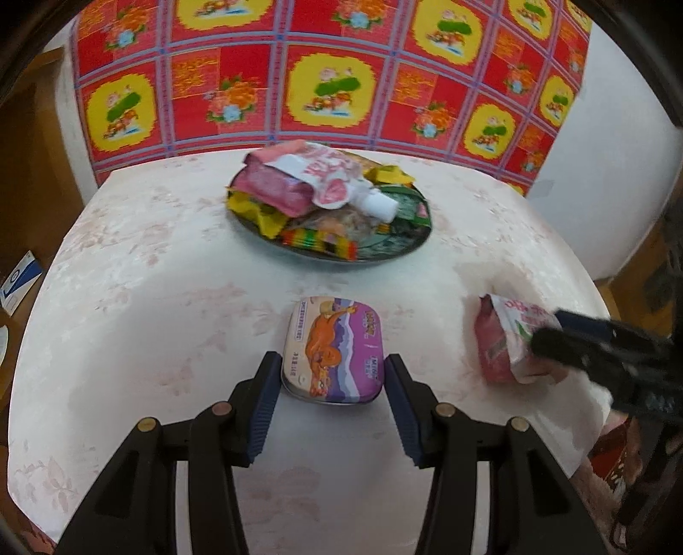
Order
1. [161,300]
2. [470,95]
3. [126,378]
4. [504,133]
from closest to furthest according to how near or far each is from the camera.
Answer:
[126,378]
[161,300]
[470,95]
[504,133]

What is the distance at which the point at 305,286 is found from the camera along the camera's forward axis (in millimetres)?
166

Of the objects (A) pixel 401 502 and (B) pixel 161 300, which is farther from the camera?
(B) pixel 161 300

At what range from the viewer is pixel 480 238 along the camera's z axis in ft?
0.77

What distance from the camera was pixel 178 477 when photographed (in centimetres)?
8.5

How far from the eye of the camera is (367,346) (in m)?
0.12

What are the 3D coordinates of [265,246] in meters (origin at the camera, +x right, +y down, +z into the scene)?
(-0.046, -0.032, 0.182)

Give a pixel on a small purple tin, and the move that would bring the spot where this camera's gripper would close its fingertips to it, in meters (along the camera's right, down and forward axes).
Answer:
[333, 349], offset (0.002, -0.007, -0.010)

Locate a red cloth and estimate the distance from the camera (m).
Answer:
(324, 72), 0.247 m

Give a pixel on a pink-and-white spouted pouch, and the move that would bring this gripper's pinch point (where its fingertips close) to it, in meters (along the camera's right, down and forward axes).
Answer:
(316, 179), offset (-0.008, -0.095, 0.004)

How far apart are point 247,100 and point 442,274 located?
0.31 meters

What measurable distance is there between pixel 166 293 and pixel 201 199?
0.11 m

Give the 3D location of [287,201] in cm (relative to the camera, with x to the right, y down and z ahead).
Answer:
(-2.5, -5.3, 14.6)

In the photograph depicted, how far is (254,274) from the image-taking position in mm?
166

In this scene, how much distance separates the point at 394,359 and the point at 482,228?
0.22 m

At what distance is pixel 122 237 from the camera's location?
0.17 meters

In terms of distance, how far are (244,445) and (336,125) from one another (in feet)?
1.23

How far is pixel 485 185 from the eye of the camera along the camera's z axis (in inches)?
13.06

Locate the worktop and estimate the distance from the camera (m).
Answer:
[141,273], 0.151 m

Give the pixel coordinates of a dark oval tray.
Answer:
(396,255)

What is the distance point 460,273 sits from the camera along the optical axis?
19.7 cm

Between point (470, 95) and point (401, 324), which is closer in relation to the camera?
point (401, 324)
